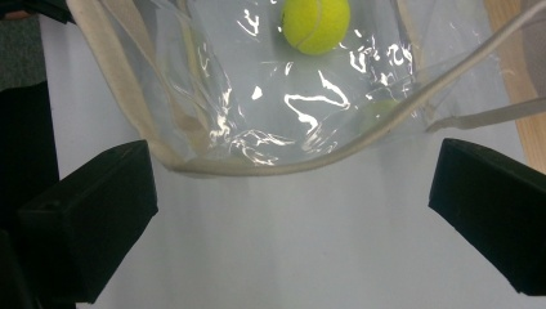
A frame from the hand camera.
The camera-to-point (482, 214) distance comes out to 7.4 cm.
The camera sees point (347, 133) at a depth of 30.3 cm.
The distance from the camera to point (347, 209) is 29.5 cm.
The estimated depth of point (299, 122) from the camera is 30.1 cm.
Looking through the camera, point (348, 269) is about 28.9 cm away.
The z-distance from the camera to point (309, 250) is 28.9 cm.
